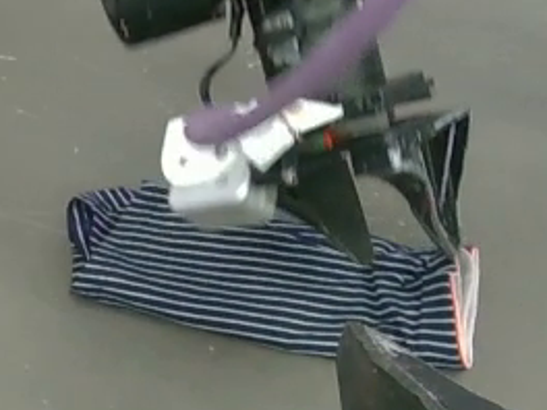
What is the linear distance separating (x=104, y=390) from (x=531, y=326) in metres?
0.267

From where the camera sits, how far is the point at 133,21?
398 millimetres

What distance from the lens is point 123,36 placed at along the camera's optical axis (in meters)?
0.407

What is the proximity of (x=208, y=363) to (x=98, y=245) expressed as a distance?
0.109 m

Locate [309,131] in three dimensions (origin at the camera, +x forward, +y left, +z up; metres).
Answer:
(0.368, -0.015, 0.032)

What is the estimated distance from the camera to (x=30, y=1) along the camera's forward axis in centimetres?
71.0

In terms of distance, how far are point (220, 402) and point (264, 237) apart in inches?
4.52

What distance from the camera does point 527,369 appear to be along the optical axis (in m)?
0.510

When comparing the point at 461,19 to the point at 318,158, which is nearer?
the point at 318,158

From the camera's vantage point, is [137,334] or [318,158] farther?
[137,334]

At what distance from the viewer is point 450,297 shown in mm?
485

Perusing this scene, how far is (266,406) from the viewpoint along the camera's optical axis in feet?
1.598

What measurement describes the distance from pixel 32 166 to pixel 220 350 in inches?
8.26

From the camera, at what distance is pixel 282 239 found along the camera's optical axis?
1.772 feet

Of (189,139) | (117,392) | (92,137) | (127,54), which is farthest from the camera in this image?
(127,54)

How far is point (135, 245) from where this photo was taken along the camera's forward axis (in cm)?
53.7

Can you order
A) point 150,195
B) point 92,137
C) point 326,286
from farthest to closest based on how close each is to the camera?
1. point 92,137
2. point 150,195
3. point 326,286

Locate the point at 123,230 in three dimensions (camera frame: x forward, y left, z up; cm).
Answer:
(54.2, 10.2, -1.8)

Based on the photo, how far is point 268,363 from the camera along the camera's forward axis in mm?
505

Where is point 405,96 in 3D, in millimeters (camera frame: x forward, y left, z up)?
(409, -62, 52)

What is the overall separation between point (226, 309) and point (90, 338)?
9.0 centimetres

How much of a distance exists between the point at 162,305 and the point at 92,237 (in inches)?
2.73
